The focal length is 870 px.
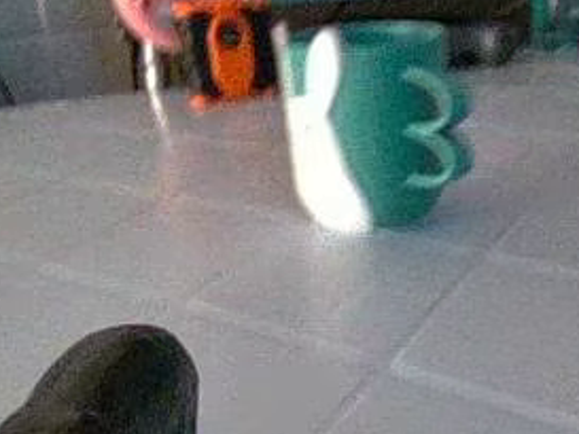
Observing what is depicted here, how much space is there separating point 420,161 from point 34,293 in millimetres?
187

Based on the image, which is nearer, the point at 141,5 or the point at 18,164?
the point at 18,164

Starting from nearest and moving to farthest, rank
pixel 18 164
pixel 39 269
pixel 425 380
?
pixel 425 380 < pixel 39 269 < pixel 18 164

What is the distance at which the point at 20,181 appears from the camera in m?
0.59

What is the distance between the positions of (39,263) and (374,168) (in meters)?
0.17

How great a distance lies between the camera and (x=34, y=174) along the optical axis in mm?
607

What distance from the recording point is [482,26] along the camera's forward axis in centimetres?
78.7

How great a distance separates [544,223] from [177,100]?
43.7cm

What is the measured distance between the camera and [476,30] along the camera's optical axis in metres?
0.79

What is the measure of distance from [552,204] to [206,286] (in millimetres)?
188

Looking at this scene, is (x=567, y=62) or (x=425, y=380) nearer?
(x=425, y=380)

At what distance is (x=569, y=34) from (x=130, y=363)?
0.83 m

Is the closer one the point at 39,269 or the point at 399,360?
the point at 399,360

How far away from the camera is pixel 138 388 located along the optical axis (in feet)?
0.29

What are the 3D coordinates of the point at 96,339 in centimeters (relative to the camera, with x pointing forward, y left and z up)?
(9.7, 2.1, -1.4)

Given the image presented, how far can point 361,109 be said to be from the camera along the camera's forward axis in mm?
394

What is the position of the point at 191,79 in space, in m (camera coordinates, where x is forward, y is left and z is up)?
(0.761, 0.079, 0.113)

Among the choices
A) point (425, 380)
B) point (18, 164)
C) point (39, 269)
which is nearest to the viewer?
point (425, 380)

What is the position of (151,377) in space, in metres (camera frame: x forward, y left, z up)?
(0.091, 0.014, -0.017)

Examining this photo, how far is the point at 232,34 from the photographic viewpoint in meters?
0.74

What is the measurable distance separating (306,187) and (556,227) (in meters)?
0.12

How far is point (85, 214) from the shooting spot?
1.672 ft

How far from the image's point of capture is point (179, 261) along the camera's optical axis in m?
0.42
